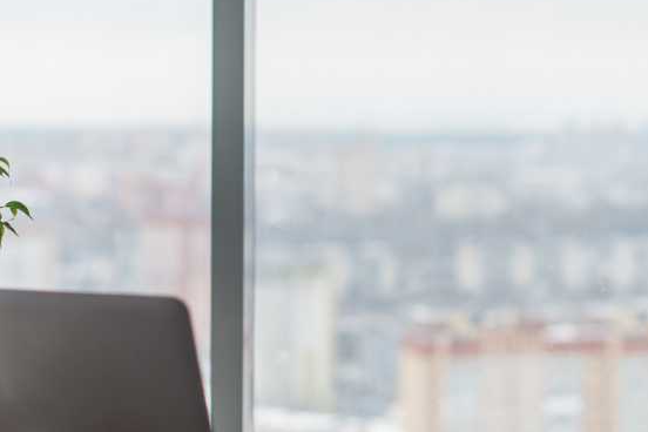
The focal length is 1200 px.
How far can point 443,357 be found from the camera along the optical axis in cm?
227

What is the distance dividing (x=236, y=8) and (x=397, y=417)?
818 millimetres

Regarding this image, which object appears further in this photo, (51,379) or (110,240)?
(110,240)

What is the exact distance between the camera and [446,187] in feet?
7.37

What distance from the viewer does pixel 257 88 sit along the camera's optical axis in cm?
226

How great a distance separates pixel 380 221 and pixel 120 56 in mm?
583

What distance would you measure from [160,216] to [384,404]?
55 cm

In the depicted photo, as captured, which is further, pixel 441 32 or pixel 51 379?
pixel 441 32

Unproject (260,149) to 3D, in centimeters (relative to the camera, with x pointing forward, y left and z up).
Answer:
(227, 12, 13)

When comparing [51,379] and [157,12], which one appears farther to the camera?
[157,12]

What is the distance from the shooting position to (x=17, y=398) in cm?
129

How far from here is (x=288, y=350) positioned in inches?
90.3

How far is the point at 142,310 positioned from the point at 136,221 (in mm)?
1113

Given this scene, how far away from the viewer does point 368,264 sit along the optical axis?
227 centimetres

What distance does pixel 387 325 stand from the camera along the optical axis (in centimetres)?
228

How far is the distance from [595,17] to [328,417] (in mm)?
908

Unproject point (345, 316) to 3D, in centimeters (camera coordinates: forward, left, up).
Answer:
(228, -4, -19)

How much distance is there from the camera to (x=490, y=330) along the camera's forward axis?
88.8 inches

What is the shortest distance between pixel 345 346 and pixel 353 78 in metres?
0.51

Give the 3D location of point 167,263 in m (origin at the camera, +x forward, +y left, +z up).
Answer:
(2.29, 0.29, -0.09)

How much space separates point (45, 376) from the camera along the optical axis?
1264mm
